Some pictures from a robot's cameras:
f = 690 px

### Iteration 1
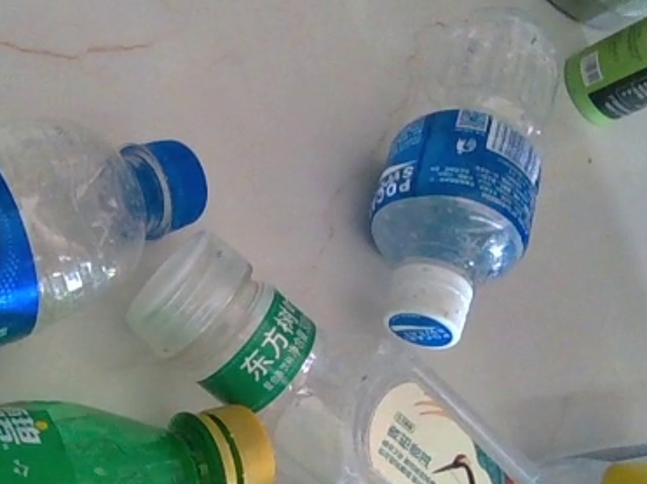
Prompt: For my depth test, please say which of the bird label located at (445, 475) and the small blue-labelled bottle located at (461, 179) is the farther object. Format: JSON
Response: {"value": "small blue-labelled bottle"}

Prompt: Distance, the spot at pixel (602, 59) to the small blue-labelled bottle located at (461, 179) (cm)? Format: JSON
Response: {"value_cm": 22.3}


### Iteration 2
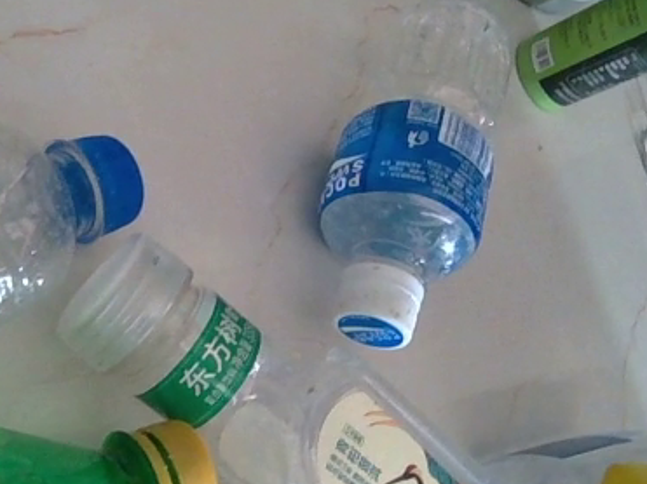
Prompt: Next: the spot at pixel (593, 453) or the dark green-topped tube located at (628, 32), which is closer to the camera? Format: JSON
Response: {"value": "spot at pixel (593, 453)"}

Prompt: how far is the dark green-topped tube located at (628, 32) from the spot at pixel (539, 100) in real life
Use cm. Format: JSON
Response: {"value_cm": 6.5}

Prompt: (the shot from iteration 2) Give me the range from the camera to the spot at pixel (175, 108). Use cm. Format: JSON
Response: {"value_cm": 25.9}

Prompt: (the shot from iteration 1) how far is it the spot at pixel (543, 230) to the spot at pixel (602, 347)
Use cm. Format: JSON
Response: {"value_cm": 7.3}

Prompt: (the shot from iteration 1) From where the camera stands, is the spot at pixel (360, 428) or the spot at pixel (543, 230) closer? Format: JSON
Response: {"value": "spot at pixel (360, 428)"}

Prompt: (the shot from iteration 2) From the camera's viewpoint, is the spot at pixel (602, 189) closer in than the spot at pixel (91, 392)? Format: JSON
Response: {"value": false}

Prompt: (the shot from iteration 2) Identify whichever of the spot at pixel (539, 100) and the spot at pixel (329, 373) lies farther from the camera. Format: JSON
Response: {"value": "spot at pixel (539, 100)"}

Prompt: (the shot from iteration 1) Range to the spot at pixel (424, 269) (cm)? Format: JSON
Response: {"value_cm": 26.5}

